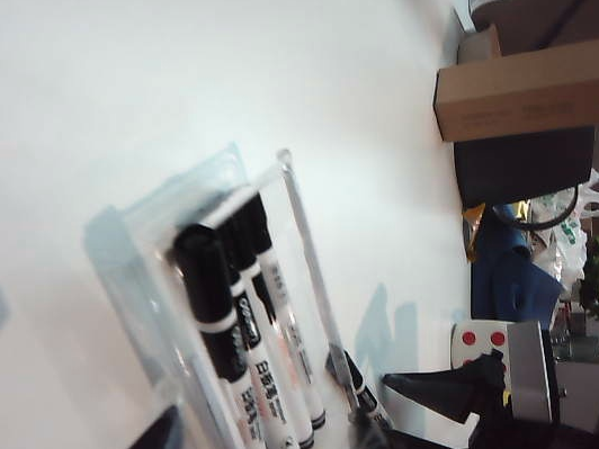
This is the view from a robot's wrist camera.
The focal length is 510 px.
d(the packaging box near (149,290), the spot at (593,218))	188.9 cm
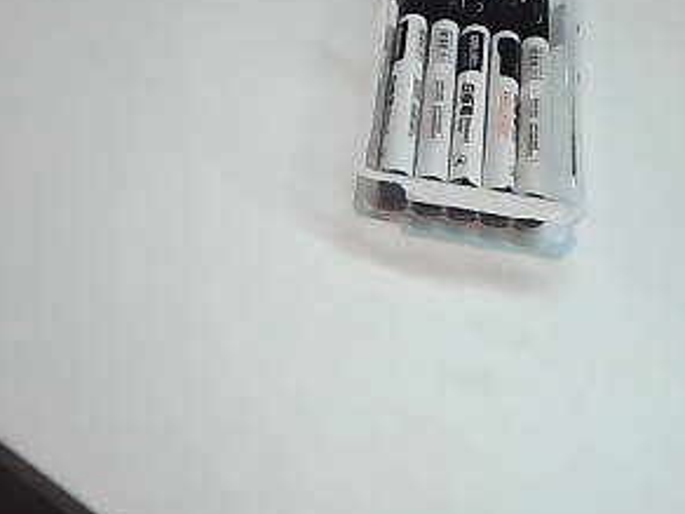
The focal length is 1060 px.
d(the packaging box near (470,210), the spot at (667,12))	19.6 cm
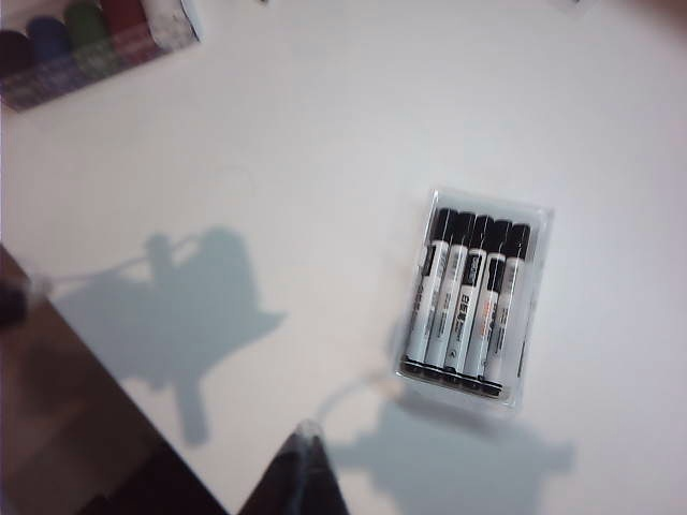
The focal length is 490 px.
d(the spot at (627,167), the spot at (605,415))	21.1 cm
